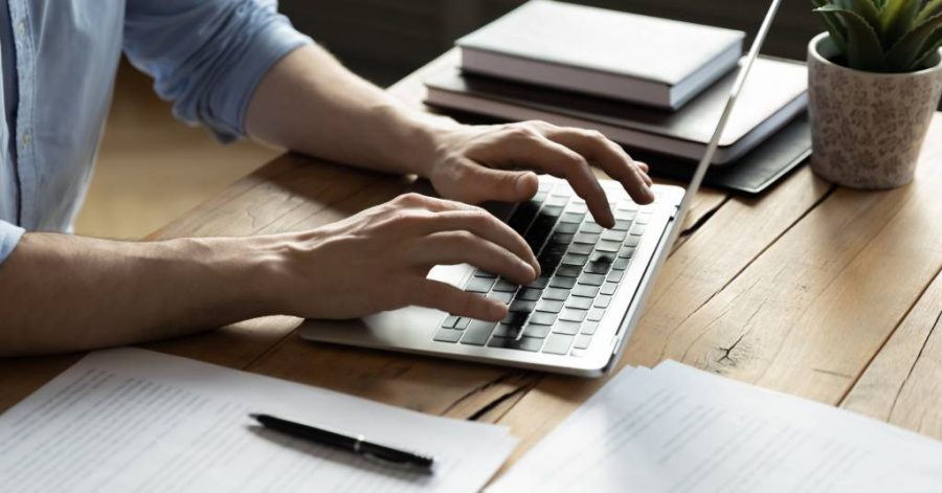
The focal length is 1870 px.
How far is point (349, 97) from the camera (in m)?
1.665
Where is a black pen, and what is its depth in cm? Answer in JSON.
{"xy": [350, 444], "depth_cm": 119.9}
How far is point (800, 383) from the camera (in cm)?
126.0
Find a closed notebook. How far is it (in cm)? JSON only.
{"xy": [643, 122], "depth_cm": 161.2}
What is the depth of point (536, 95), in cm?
168.3
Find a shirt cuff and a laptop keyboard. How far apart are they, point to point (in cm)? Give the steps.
Shirt cuff: at (253, 74), depth ~ 170.8 cm
Laptop keyboard: at (560, 281), depth ~ 137.3 cm
Gap across the image ~ 32.1 cm
Depth gap = 170.8 - 137.3 = 33.5 cm
Straight-line distance = sqrt(gap across the image**2 + depth gap**2) = sqrt(32.1**2 + 33.5**2) = 46.4 cm
